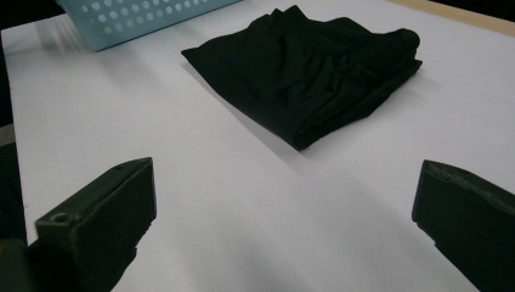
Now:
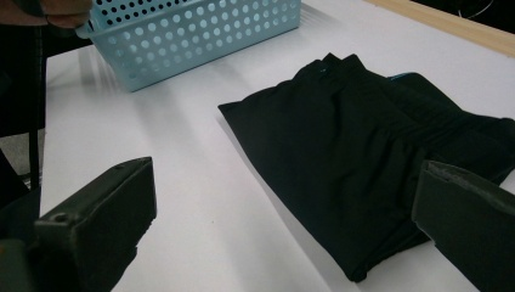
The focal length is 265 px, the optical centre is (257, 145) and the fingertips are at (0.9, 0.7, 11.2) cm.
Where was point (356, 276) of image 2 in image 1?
[299, 143]
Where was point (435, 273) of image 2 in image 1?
[357, 142]
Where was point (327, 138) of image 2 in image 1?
[275, 64]
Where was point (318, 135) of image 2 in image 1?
[268, 63]
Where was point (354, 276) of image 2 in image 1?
[296, 142]
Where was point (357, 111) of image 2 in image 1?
[299, 45]
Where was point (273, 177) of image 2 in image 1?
[232, 94]
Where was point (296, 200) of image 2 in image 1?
[251, 104]
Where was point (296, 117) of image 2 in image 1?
[250, 53]
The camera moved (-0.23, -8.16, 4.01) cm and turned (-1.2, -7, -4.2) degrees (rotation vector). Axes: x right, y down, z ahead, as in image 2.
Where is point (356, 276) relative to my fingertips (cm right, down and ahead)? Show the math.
In image 1: (299, 143)
Lens distortion: small
Corrected for the turn = (299, 143) rotated by (1.2, 7, 4.2) degrees = (333, 142)
Shift in y = 142 - 276 = -134 px
Pixels from centre = 142 - 145 = -3 px
Depth = (focal length * move down - pixels from centre * move ahead) / shift = (265 * (-8.16) - (-3) * 4.01) / (-134) = (-2162.4 - (-12.03)) / (-134) = -2150.37 / (-134) = 16.0 cm
Right of the camera: about 6.1 cm
Down from the camera: about 8.0 cm
From the fingertips = (right, down, depth) - fingertips = (6.1, 8.0, 16.0) - (0.9, 0.7, 11.2) = (5.2, 7.3, 4.8) cm
If I closed now, would that point be between the fingertips? no
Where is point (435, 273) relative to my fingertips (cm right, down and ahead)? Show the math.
In image 1: (357, 142)
Lens distortion: small
Corrected for the turn = (357, 142) rotated by (1.2, 7, 4.2) degrees = (396, 145)
Shift in y = 145 - 273 = -128 px
Pixels from centre = 145 - 145 = 0 px
Depth = (focal length * move down - pixels from centre * move ahead) / shift = (265 * (-8.16) - 0 * 4.01) / (-128) = (-2162.4 - 0) / (-128) = -2162.4 / (-128) = 16.9 cm
Right of the camera: about 11.5 cm
Down from the camera: about 8.2 cm
From the fingertips = (right, down, depth) - fingertips = (11.5, 8.2, 16.9) - (0.9, 0.7, 11.2) = (10.6, 7.5, 5.7) cm
If I closed now, would that point be between the fingertips? no
